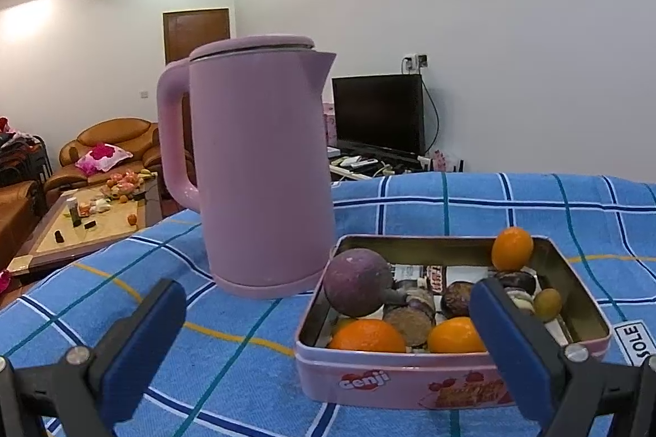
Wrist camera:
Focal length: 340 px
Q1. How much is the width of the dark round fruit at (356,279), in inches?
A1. about 1.7 inches

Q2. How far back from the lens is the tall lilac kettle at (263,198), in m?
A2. about 0.285 metres

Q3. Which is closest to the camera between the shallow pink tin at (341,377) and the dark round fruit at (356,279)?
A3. the shallow pink tin

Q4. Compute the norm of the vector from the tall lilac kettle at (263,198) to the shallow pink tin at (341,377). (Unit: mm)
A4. about 161 millimetres

